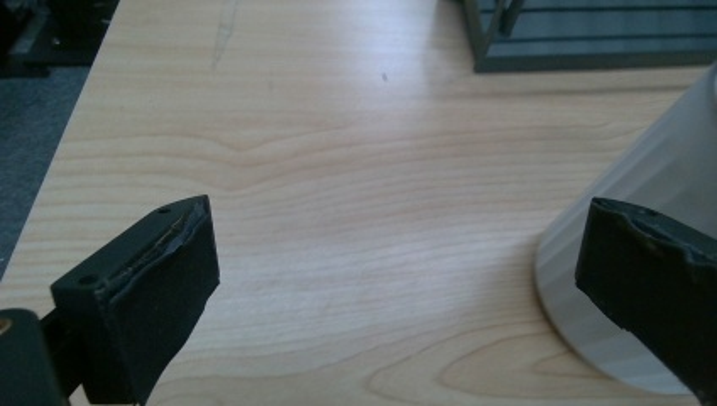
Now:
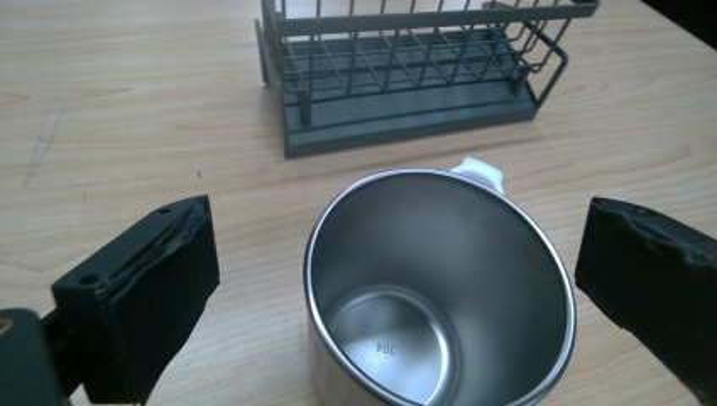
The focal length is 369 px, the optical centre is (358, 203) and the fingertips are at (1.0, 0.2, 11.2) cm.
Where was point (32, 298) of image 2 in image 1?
[233, 175]
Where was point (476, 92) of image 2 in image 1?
[702, 19]
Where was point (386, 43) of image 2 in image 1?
out of view
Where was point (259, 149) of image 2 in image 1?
[446, 60]
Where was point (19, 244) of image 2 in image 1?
[215, 122]
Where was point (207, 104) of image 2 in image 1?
[384, 8]
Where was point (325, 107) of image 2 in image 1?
[525, 18]
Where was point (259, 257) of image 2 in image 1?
[461, 169]
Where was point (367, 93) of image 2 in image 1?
[573, 8]
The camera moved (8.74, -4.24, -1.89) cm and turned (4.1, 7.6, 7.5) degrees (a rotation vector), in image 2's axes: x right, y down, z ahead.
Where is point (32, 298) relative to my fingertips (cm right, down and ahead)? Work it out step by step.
Same point in image 1: (233, 175)
Lens distortion: small
With the camera's turn undone = (233, 175) rotated by (-4.1, -7.6, -7.5) degrees = (175, 221)
Shift in x = 175 - 32 = 143 px
Pixels from centre = 175 - 358 = -183 px
Depth = (focal length × move right - pixels from centre × move ahead) / shift = (369 × 8.74 - (-183) × (-1.89)) / 143 = (3225.06 - 345.87) / 143 = 2879.19 / 143 = 20.1 cm
Right of the camera ≈ -18.0 cm
Down from the camera ≈ 5.3 cm
From the fingertips = (right, down, depth) - fingertips = (-18.0, 5.3, 20.1) - (1.0, 0.2, 11.2) = (-19.0, 5.1, 8.9) cm
Between the fingers? no
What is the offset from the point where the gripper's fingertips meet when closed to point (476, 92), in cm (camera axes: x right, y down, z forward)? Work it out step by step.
Same point in image 1: (702, 19)
Lens distortion: small
With the camera's turn undone = (702, 19) rotated by (-4.1, -7.6, -7.5) degrees = (590, 32)
Shift in x = 590 - 476 = 114 px
Pixels from centre = 590 - 358 = 232 px
Depth = (focal length × move right - pixels from centre × move ahead) / shift = (369 × 8.74 - 232 × (-1.89)) / 114 = (3225.06 - (-438.48)) / 114 = 3663.54 / 114 = 32.1 cm
Right of the camera = (x - centre x) × depth / focal length = (476 - 358) × 32.1 / 369 = 10.3 cm
Down from the camera = (y - centre y) × depth / focal length = (92 - 203) × 32.1 / 369 = -9.7 cm
From the fingertips = (right, down, depth) - fingertips = (10.3, -9.7, 32.1) - (1.0, 0.2, 11.2) = (9.3, -9.9, 20.9) cm
Between the fingers? no
